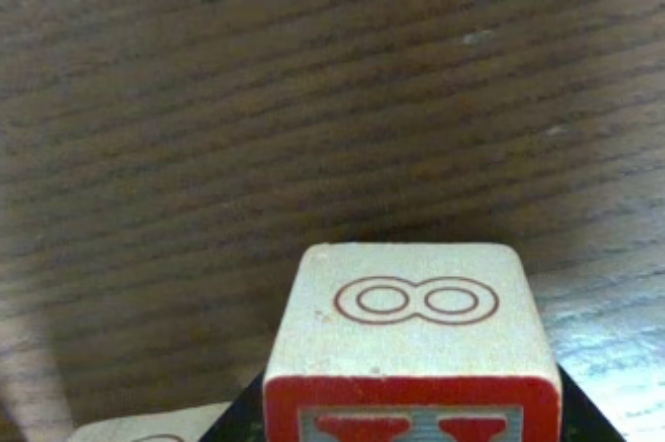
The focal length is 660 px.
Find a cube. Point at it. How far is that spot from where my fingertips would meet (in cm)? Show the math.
Where the fingertips would meet: pixel (392, 401), depth ≈ 9.5 cm
Cube: pixel (409, 378), depth ≈ 6.6 cm
Forward = object depth − fingertip depth = 6.6 − 9.5 = -2.9 cm
Right of the fingertips ≈ 0.2 cm
Down from the fingertips ≈ -1.3 cm
Distance = √(forward² + right² + down²) = √((-2.9)² + 0.2² + (-1.3)²) = 3.2 cm
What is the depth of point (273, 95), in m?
0.096
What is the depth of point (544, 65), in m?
0.094
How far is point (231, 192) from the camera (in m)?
0.099
